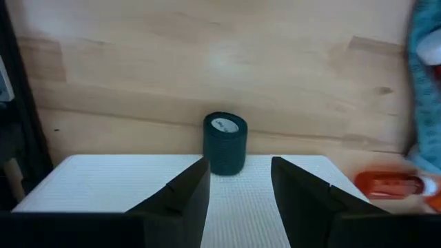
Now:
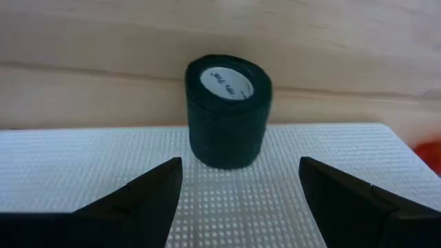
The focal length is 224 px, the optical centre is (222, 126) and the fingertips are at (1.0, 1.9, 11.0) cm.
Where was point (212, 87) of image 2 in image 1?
[217, 127]
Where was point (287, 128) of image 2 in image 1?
[259, 156]
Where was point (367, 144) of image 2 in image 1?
[310, 166]
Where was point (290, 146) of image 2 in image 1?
[262, 166]
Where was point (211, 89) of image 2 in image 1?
[216, 127]
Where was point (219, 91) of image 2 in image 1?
[221, 129]
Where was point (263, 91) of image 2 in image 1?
[243, 128]
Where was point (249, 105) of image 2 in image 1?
[236, 134]
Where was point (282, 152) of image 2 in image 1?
[257, 169]
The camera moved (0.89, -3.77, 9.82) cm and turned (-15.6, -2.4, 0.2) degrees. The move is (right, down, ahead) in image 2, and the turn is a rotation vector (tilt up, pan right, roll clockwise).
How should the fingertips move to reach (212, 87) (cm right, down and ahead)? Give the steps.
Same point in image 1: (217, 127)
Lens distortion: small
Without the rotation = (217, 127) rotated by (15.6, 2.4, -0.2) degrees = (226, 65)
Shift in y = 65 − 87 = -22 px
Pixels from centre = 65 − 126 = -61 px
Depth = (focal length × move down − pixels from centre × move ahead) / shift = (224 × (-3.77) − (-61) × 9.82) / (-22) = (-844.48 − (-599.02)) / (-22) = -245.46 / (-22) = 11.2 cm
Right of the camera = (x − centre x) × depth / focal length = (212 − 222) × 11.2 / 224 = -0.5 cm
Down from the camera = (y − centre y) × depth / focal length = (87 − 126) × 11.2 / 224 = -1.9 cm
Offset = (right, down, depth) − fingertips = (-0.5, -1.9, 11.2) − (1.0, 1.9, 11.0) = (-1.5, -3.8, 0.2) cm
Between the fingers? no
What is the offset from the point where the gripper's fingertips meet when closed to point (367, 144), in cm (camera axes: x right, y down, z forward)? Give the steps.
Same point in image 1: (310, 166)
Lens distortion: small
Without the rotation = (310, 166) rotated by (15.6, 2.4, -0.2) degrees = (320, 104)
Shift in x = 320 − 367 = -47 px
Pixels from centre = 320 − 222 = 98 px
Depth = (focal length × move right − pixels from centre × move ahead) / shift = (224 × 0.89 − 98 × 9.82) / (-47) = (199.36 − 962.36) / (-47) = -763 / (-47) = 16.2 cm
Right of the camera = (x − centre x) × depth / focal length = (367 − 222) × 16.2 / 224 = 10.5 cm
Down from the camera = (y − centre y) × depth / focal length = (144 − 126) × 16.2 / 224 = 1.3 cm
Offset = (right, down, depth) − fingertips = (10.5, 1.3, 16.2) − (1.0, 1.9, 11.0) = (9.5, -0.6, 5.2) cm
Between the fingers? no
